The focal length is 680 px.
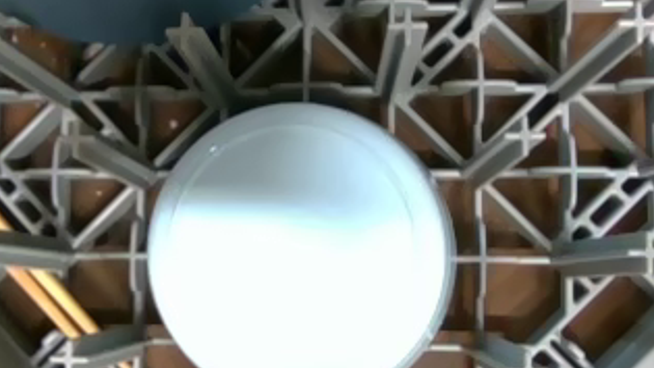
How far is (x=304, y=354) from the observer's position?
0.218m

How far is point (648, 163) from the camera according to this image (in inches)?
11.36

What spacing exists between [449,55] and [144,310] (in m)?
0.178

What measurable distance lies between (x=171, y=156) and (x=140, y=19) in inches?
2.67

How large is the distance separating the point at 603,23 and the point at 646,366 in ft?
0.484

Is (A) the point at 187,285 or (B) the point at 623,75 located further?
(B) the point at 623,75

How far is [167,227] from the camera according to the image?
22.1 cm

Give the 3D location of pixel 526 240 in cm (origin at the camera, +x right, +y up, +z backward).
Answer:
(8.7, -2.5, -30.4)

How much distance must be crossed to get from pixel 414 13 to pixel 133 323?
189 millimetres

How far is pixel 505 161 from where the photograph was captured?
26.4 cm

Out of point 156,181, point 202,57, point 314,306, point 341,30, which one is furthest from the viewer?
point 341,30

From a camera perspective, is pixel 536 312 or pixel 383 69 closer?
pixel 383 69

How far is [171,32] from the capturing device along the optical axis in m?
0.234

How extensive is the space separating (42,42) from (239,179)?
15.0 centimetres

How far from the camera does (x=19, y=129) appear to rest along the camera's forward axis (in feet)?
1.031

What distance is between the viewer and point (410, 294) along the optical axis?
21.7cm

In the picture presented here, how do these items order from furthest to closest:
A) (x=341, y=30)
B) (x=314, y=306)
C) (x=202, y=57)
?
1. (x=341, y=30)
2. (x=202, y=57)
3. (x=314, y=306)

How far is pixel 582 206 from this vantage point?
0.303 m

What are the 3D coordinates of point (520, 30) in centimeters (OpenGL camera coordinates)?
(8.5, 6.8, -31.3)

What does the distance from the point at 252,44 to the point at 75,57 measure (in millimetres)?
83

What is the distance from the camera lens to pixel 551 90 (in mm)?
297

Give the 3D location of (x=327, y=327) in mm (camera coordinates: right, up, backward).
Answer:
(0, -47, -218)

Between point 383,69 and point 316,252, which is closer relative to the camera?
point 316,252
